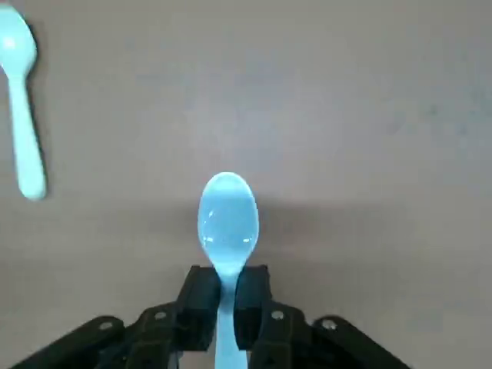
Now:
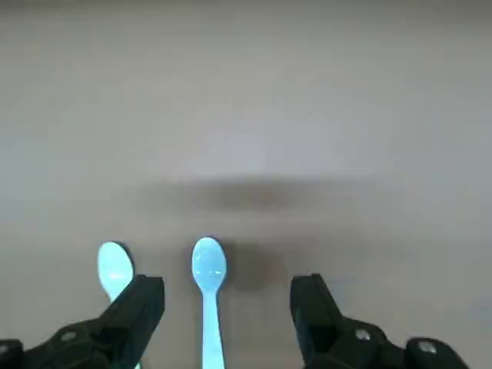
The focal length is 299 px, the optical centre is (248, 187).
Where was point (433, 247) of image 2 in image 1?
[379, 35]
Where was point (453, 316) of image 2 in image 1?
[399, 117]
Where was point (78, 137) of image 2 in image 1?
out of view
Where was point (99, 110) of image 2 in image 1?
out of view
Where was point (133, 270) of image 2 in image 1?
[36, 49]
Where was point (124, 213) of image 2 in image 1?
out of view
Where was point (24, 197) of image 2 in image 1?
out of view
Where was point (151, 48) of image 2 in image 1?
out of view
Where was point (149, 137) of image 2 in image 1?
out of view
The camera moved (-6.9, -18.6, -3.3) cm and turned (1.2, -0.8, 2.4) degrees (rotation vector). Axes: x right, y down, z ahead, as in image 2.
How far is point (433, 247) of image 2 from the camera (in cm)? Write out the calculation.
In image 1: (379, 35)
Lens distortion: small
With the camera's turn undone = (379, 35) rotated by (-1.2, 0.8, -2.4) degrees = (376, 37)
Disparity in y = 37 - 247 = -210 px
Pixels from centre = 37 - 187 = -150 px
Depth = (focal length * move down - pixels from centre * move ahead) / disparity = (299 * (-18.6) - (-150) * (-3.3)) / (-210) = (-5561.4 - 495) / (-210) = -6056.4 / (-210) = 28.8 cm
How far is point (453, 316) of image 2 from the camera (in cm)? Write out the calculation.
In image 1: (399, 117)
Lens distortion: small
With the camera's turn undone = (399, 117) rotated by (-1.2, 0.8, -2.4) degrees = (401, 117)
Disparity in y = 117 - 316 = -199 px
Pixels from centre = 117 - 187 = -70 px
Depth = (focal length * move down - pixels from centre * move ahead) / disparity = (299 * (-18.6) - (-70) * (-3.3)) / (-199) = (-5561.4 - 231) / (-199) = -5792.4 / (-199) = 29.1 cm
